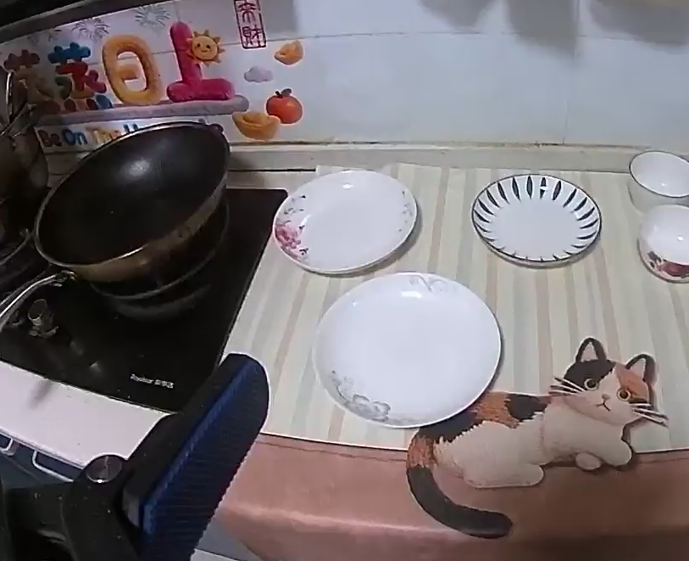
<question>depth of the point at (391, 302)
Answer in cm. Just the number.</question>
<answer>64.4</answer>
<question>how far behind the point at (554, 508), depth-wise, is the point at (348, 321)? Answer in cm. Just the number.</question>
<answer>18.6</answer>
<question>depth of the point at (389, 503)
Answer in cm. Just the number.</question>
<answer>49.3</answer>
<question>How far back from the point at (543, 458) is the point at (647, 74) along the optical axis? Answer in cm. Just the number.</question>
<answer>12.5</answer>
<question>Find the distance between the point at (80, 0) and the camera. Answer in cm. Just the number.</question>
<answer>62.4</answer>
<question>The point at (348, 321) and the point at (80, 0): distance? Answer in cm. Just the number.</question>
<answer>60.7</answer>
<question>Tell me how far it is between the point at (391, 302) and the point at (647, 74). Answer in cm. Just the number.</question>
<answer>49.1</answer>
